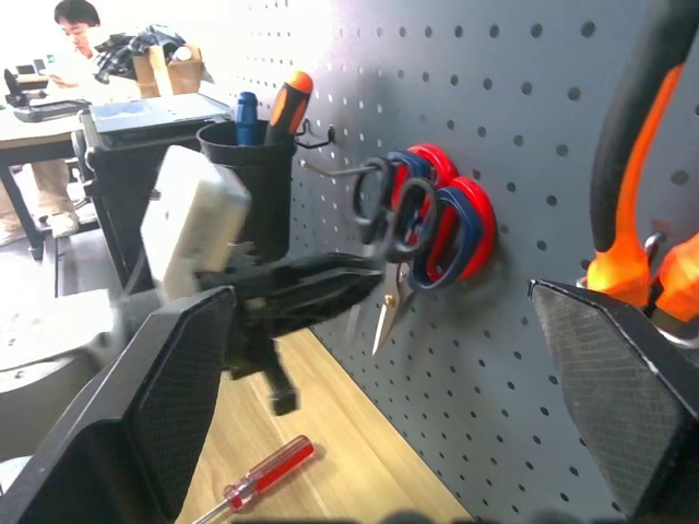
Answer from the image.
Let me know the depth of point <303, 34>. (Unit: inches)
15.9 in
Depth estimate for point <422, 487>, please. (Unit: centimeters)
37.5 cm
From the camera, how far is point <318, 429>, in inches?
17.2 in
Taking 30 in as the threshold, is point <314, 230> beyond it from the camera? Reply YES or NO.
NO
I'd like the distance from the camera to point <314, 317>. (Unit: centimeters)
26.1 cm
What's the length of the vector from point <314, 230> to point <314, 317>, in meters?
0.256 m
